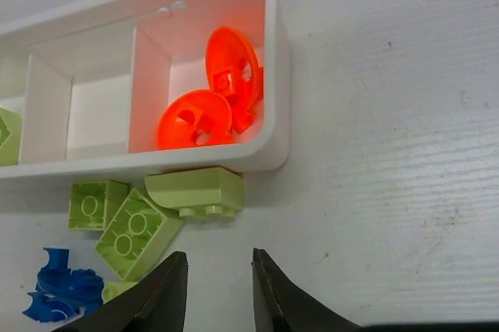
**Question:** can u tell if the white tray at (91, 70) is left or right of gripper
Reply in plain English.
**Answer:** To grasp the white tray at (91, 70), the jaws have to slide left.

**Question:** How much left-right adjustment before the fingers are lined up with the lime green lego at (210, 192), in cm? Reply in plain English.
**Answer:** The left/right gap between the gripper fingers and the lime green lego at (210, 192) measures 0.6 cm left.

**Question:** If the gripper moves 3 cm in the direction it points, is it still short of the lime green lego at (210, 192), or not?
**Answer:** yes

**Question:** What's the approach-axis offset to the white tray at (91, 70) from the fingertips, in cm? Reply in plain English.
**Answer:** The fingertips would come level with the white tray at (91, 70) after a forward move of 17.1 cm.

